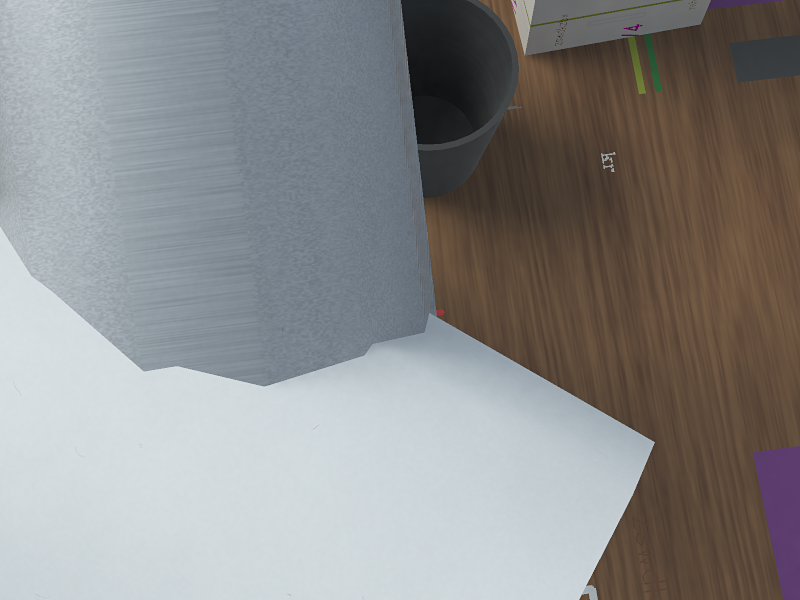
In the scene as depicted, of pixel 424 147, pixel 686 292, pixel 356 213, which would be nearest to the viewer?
pixel 356 213

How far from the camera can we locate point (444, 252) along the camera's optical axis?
0.741m

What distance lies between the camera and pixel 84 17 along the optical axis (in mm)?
194

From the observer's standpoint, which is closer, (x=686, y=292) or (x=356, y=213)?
(x=356, y=213)

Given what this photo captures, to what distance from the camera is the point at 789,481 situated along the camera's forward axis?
2.312 feet

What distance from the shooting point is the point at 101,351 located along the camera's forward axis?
199 millimetres

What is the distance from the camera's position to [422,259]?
227mm

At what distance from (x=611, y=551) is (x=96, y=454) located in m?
0.530

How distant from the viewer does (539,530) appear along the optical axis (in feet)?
0.641

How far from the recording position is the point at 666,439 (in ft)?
2.332

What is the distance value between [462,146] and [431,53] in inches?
3.40

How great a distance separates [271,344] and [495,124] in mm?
477

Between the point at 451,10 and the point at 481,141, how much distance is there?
70 millimetres

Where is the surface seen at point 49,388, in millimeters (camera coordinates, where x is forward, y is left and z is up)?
(198, 49, -12)

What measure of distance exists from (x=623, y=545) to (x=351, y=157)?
0.521 metres

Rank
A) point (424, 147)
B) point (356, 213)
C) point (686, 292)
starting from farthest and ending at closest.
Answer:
point (686, 292) → point (424, 147) → point (356, 213)

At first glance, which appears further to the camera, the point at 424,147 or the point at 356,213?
the point at 424,147

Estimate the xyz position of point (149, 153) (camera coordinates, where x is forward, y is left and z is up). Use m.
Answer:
(0.196, 0.035, 0.020)

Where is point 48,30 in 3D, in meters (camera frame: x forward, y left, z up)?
(0.196, 0.049, 0.037)

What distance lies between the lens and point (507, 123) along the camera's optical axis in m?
0.763

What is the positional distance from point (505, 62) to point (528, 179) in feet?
0.288

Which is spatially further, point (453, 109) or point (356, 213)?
point (453, 109)

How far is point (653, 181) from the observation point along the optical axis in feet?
2.471
